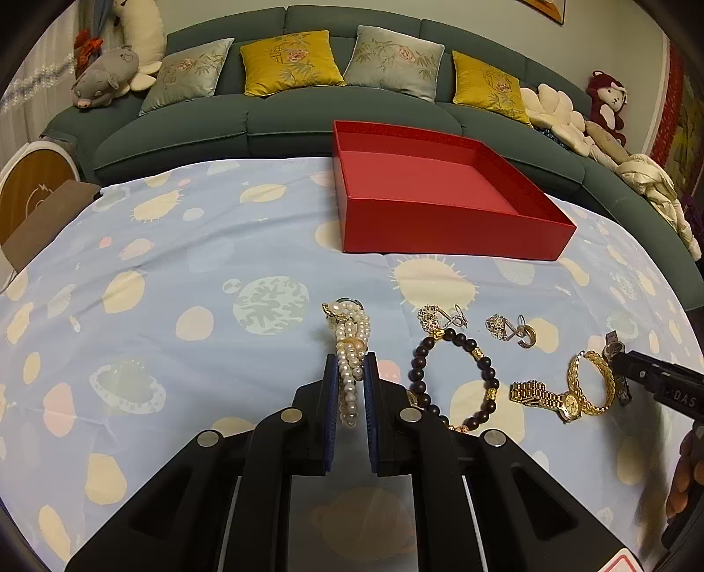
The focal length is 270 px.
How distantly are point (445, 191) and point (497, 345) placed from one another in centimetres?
21.7

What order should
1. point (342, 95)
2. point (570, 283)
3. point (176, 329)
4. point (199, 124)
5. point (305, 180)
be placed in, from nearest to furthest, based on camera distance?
point (176, 329) → point (570, 283) → point (305, 180) → point (199, 124) → point (342, 95)

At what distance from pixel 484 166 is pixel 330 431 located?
433 mm

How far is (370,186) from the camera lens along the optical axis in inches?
11.40

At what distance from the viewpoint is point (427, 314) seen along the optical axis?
0.18 meters

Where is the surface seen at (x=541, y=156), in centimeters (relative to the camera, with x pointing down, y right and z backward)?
(-54.4, 73.6, -77.5)

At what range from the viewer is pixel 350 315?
14.4cm

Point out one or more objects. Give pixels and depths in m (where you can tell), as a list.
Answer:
- gold watch (555,398): 0.139 m
- open red cardboard box (440,229): 0.202 m
- dark wooden bead bracelet (453,379)

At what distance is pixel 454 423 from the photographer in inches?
5.16

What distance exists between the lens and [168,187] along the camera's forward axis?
0.895 feet

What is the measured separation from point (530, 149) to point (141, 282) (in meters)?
1.17

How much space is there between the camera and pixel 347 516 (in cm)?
9.7

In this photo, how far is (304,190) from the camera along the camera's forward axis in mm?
275

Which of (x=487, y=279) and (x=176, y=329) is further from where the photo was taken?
(x=487, y=279)

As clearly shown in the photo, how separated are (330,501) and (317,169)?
0.34 meters

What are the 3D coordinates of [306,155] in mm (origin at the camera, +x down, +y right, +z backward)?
(-443, -149, -776)

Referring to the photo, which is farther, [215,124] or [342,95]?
[342,95]

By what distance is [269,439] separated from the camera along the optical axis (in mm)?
63
